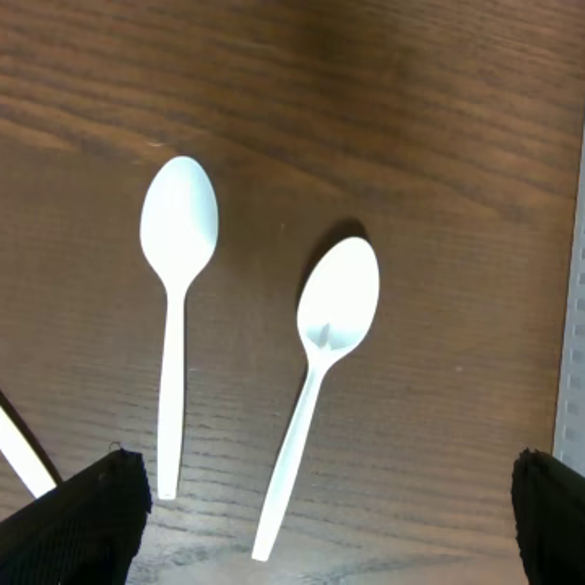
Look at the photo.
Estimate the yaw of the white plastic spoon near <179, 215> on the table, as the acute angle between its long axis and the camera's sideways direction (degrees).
90°
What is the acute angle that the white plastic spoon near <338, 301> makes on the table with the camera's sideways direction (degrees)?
67°
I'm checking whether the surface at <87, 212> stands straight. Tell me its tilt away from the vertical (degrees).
90°
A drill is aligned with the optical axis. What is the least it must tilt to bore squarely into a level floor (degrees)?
4°
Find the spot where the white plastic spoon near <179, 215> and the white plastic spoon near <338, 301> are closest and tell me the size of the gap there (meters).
0.043 m
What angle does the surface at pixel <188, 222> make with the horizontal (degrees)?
5°
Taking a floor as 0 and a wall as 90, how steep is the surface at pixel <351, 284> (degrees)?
5°
